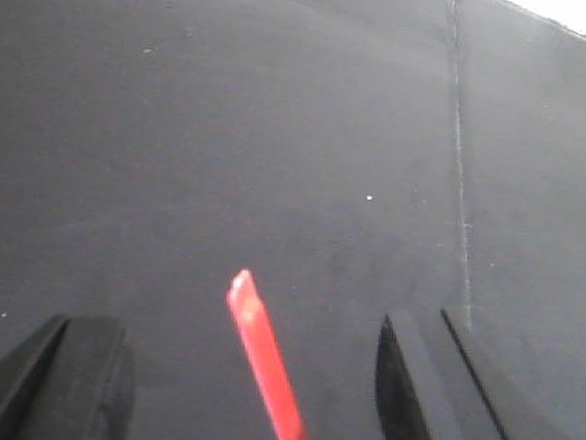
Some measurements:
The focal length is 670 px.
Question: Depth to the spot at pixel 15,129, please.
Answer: 27.6 centimeters

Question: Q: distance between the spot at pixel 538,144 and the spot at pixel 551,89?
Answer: 8.5 centimeters

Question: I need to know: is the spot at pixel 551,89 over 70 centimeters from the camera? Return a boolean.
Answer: false

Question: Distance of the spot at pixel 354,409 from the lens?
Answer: 24.4 centimeters

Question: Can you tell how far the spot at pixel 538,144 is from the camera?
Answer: 43.3 centimeters

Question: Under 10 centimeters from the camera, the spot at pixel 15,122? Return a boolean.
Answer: false

